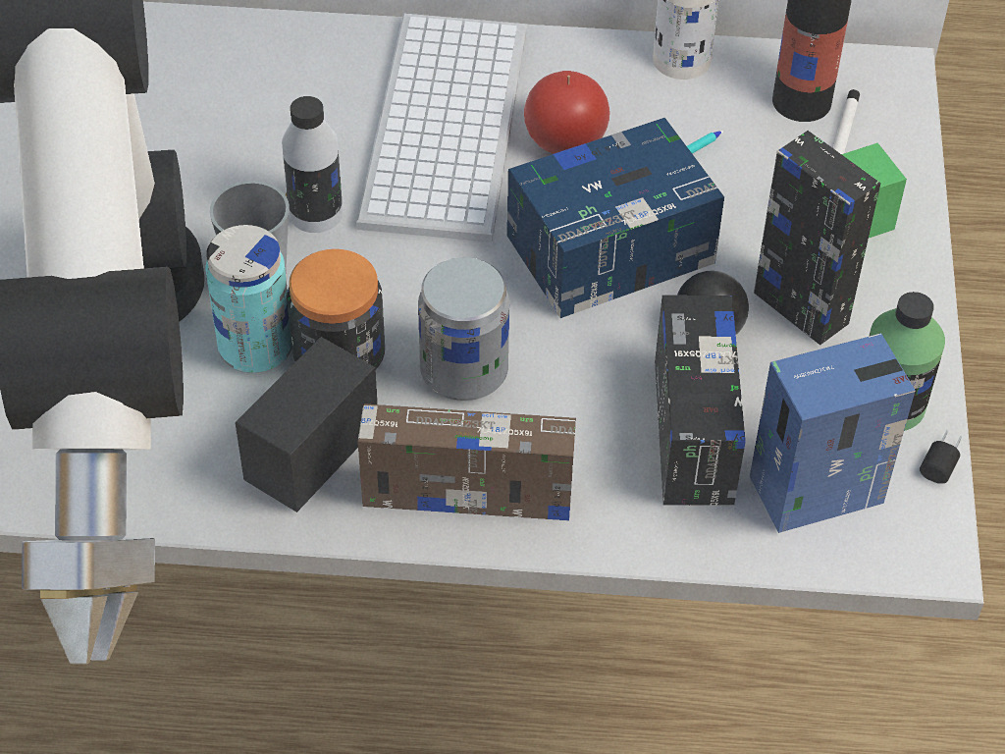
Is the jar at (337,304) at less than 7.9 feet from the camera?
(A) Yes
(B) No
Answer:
A
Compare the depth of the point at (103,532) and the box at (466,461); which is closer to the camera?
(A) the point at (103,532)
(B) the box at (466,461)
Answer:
A
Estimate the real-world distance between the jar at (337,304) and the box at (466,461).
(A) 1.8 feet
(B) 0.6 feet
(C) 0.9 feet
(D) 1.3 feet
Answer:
B
